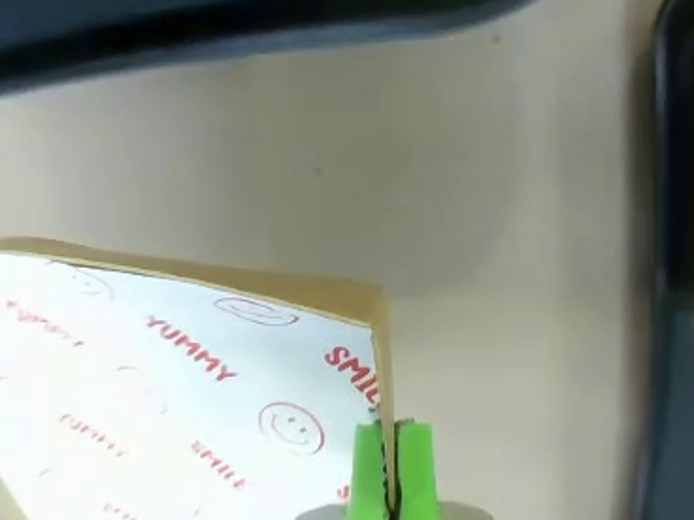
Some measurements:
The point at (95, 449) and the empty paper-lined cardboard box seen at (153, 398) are 0.031 meters apart.
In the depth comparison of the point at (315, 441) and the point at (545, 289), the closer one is the point at (315, 441).
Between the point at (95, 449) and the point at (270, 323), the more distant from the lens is the point at (95, 449).
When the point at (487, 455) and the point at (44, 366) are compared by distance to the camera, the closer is the point at (44, 366).
